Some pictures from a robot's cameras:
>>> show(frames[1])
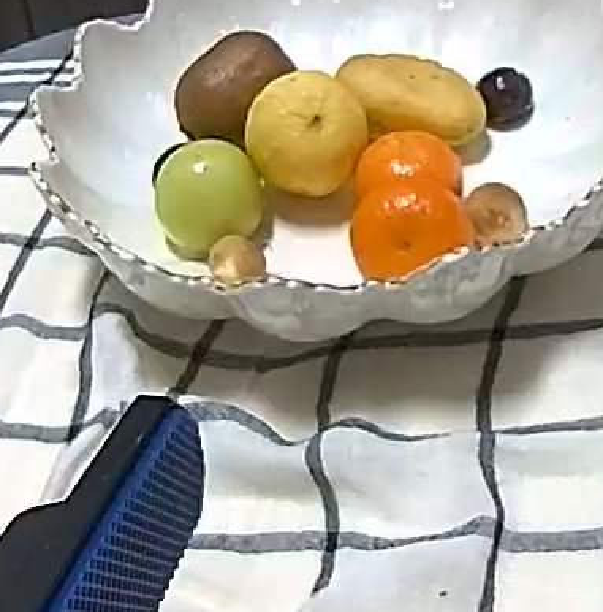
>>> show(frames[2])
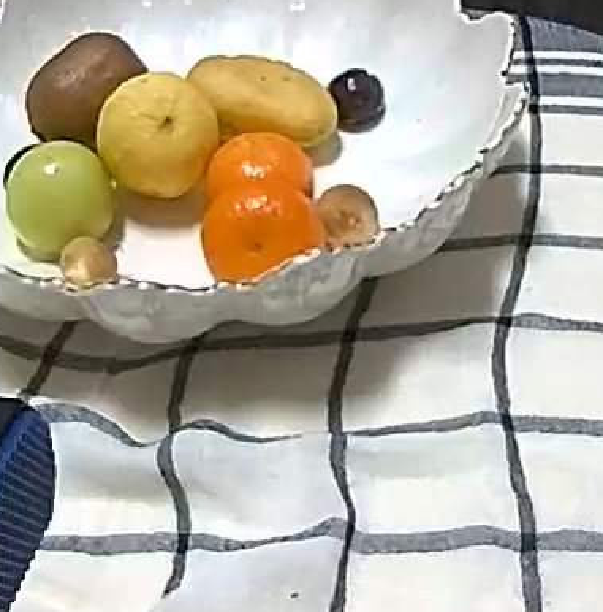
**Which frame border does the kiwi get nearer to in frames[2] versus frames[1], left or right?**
left

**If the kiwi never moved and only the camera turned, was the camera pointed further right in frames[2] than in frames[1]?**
yes

